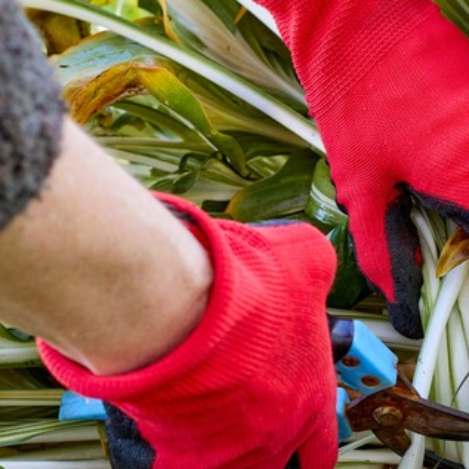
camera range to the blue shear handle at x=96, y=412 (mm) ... 675
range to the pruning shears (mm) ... 656
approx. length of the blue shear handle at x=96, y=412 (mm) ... 133
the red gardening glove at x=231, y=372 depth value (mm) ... 545
